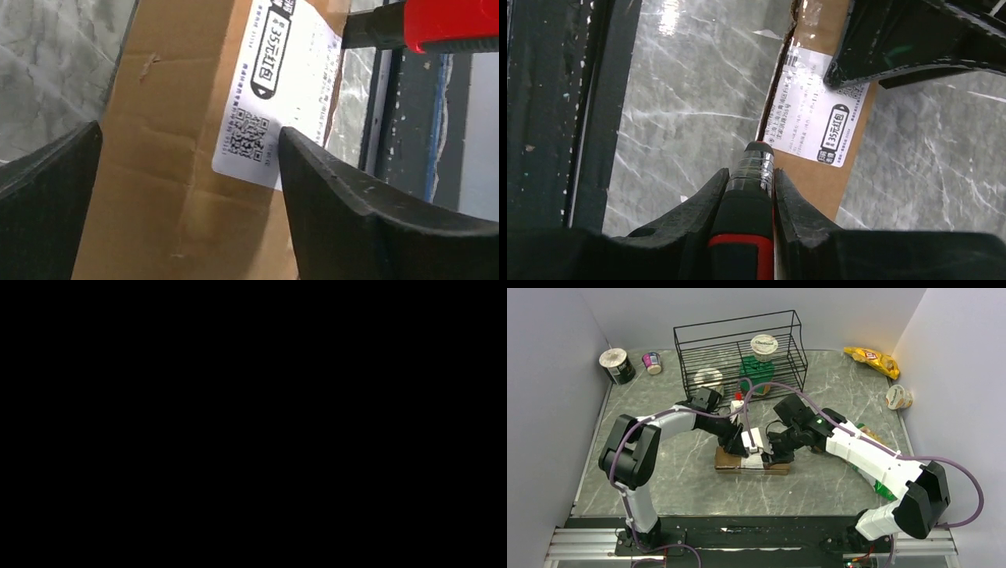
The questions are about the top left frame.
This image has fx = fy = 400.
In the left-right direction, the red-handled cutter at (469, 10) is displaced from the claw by 10 cm to the right.
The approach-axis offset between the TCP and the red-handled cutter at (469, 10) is 3 cm.
